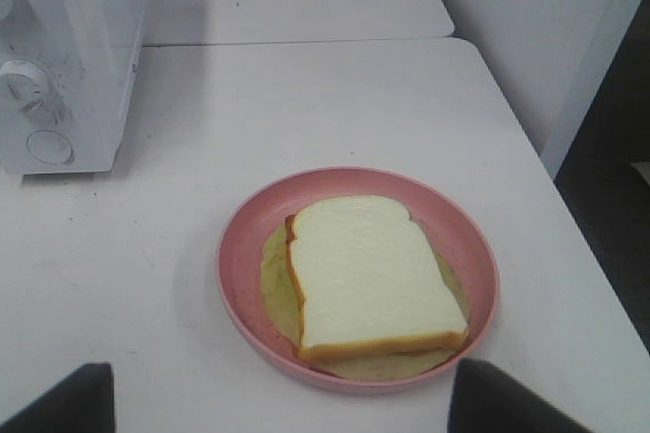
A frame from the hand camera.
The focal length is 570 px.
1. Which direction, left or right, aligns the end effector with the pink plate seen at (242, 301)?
left
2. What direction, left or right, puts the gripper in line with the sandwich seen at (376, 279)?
right
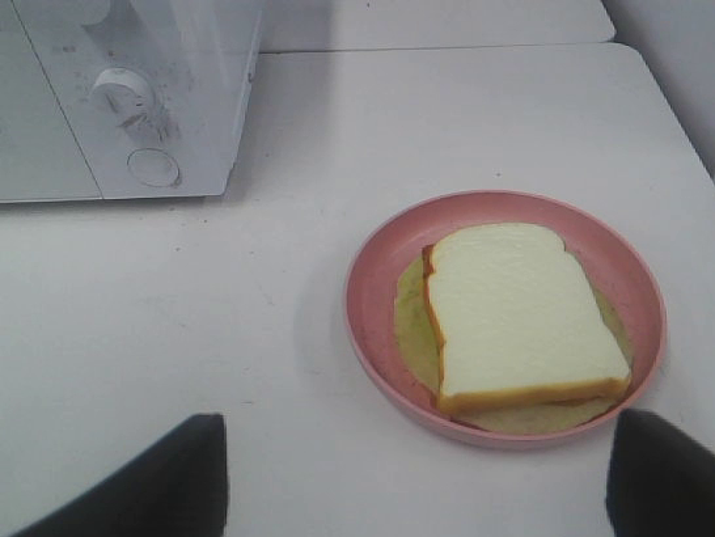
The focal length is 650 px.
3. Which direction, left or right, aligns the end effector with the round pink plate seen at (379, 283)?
left
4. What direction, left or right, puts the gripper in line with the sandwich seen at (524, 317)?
right
